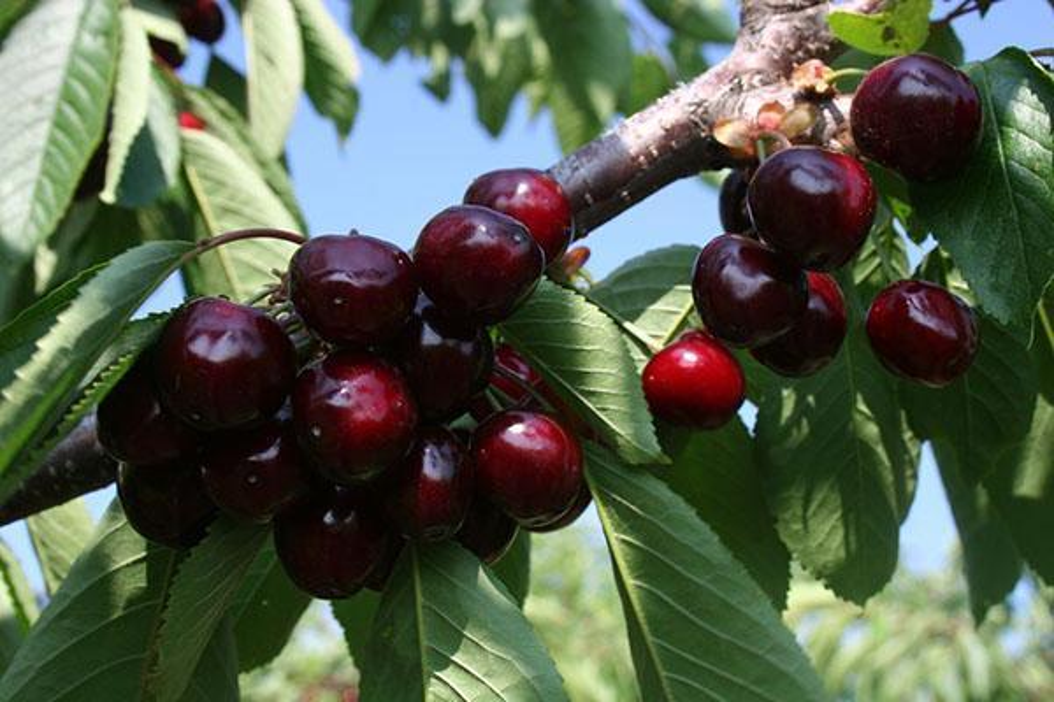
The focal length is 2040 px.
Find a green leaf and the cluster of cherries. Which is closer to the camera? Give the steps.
Green leaf: pixel (729, 501), depth ~ 46.1 cm
Cluster of cherries: pixel (360, 401), depth ~ 35.9 cm
Depths: 35.9 < 46.1
Answer: cluster of cherries
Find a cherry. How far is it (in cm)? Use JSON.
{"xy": [223, 364], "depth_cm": 35.4}
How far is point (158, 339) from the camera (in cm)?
36.8
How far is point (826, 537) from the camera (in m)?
0.461
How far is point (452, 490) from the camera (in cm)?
37.1
